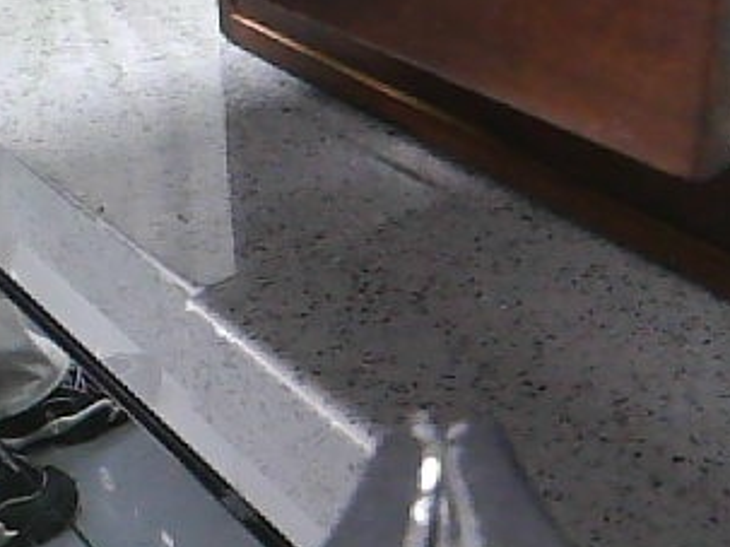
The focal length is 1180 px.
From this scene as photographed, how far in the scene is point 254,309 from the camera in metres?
0.34

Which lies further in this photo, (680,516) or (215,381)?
(215,381)

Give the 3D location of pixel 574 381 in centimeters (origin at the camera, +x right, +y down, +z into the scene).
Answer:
(5.5, 2.8, 30.8)

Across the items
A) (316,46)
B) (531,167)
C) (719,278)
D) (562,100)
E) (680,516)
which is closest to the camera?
(562,100)

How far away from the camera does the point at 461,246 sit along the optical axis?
1.205 feet

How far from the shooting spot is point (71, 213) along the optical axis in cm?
39.6

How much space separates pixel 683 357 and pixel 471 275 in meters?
0.07

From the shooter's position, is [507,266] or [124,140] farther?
[124,140]

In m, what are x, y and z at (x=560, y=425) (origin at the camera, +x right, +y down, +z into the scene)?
(0.048, 0.038, 0.293)

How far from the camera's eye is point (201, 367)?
0.35 m

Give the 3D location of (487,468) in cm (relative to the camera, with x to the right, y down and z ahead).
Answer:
(1.0, 1.7, 10.1)

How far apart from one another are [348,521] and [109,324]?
31.1 cm

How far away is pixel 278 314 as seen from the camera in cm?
33.6

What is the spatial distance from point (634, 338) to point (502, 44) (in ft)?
0.51

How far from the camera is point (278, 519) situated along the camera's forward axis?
335mm

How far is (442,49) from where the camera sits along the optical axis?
0.20 m

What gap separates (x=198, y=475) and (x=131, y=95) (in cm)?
16.6

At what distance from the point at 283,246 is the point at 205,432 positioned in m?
0.06

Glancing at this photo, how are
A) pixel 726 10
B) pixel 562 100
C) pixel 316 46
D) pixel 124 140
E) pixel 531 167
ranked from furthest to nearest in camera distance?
pixel 316 46 > pixel 124 140 > pixel 531 167 > pixel 562 100 > pixel 726 10

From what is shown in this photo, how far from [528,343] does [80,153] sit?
0.612 ft

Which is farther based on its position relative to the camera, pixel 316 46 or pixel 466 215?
pixel 316 46

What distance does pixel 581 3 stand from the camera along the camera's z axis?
6.74 inches

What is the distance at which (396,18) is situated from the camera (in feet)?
0.67
